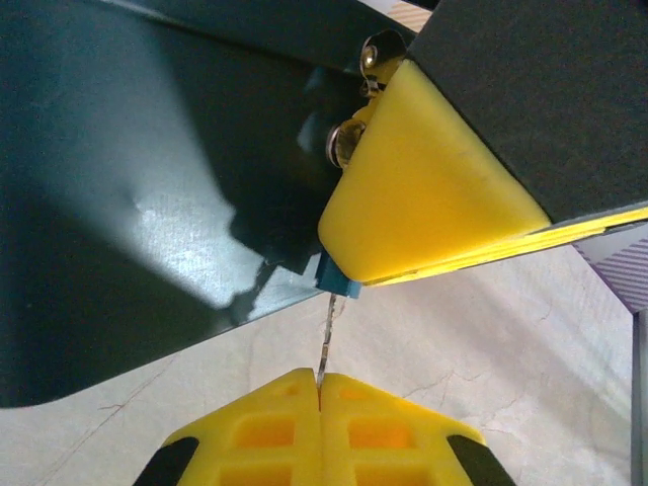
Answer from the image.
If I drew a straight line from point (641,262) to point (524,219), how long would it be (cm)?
67.3
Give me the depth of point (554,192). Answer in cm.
5.5
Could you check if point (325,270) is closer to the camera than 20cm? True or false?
True
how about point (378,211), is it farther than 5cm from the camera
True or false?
True
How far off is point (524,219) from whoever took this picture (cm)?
5.7
